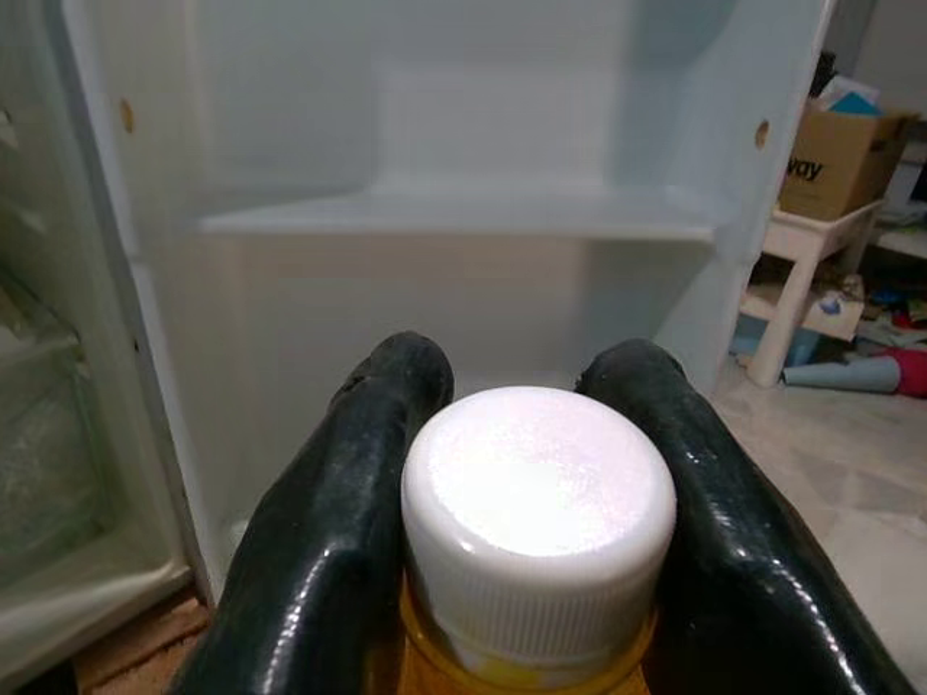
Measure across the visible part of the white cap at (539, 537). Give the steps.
True size ≈ 2.6 cm
Opposite edges: (407, 537), (669, 537)
Apparent size = 669 - 407 = 262 px
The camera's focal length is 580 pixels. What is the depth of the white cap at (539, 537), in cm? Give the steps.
Distance from the camera = focal length × true size / apparent size = 580 × 2.6 / 262 = 5.8 cm
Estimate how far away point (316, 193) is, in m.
0.362
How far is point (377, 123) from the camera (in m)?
0.361
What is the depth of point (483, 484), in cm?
6.0
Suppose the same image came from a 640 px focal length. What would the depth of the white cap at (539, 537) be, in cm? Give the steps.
Distance from the camera = focal length × true size / apparent size = 640 × 2.6 / 262 = 6.4 cm
